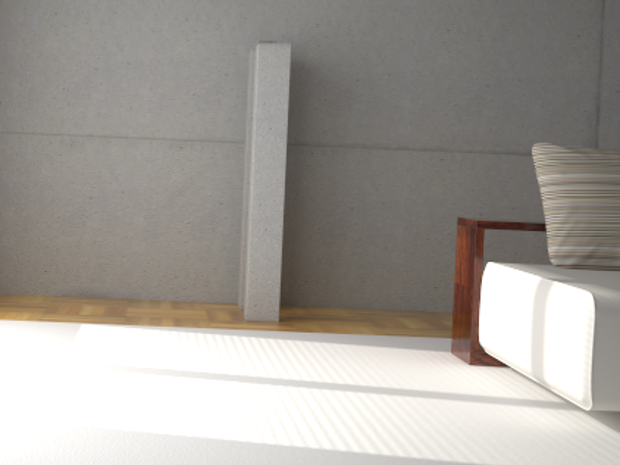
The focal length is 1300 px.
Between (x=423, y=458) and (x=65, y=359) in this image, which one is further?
(x=65, y=359)

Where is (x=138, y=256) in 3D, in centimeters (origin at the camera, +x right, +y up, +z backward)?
(-116, -16, -872)

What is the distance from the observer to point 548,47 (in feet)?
29.5

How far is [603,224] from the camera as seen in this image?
248 inches

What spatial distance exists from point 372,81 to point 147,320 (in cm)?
239

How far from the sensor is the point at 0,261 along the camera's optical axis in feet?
28.2

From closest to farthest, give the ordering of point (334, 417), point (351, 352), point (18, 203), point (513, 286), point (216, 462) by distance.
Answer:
1. point (216, 462)
2. point (334, 417)
3. point (513, 286)
4. point (351, 352)
5. point (18, 203)

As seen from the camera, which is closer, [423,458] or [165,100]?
[423,458]

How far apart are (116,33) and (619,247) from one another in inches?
152

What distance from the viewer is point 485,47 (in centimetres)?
892

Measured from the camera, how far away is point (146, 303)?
8.50 metres

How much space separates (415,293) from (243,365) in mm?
3024

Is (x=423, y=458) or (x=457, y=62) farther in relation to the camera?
(x=457, y=62)

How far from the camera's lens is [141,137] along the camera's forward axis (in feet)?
28.5

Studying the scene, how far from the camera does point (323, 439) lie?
458cm

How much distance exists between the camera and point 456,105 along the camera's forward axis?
8921 millimetres

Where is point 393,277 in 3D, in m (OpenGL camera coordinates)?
(0.55, -0.30, -8.94)

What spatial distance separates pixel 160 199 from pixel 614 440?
4.47 metres

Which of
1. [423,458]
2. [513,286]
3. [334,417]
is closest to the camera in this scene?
[423,458]

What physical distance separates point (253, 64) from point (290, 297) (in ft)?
5.31

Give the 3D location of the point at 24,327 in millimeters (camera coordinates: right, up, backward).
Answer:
(-1563, -521, -7008)

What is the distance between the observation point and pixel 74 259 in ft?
28.4

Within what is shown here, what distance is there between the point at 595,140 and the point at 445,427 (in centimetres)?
455
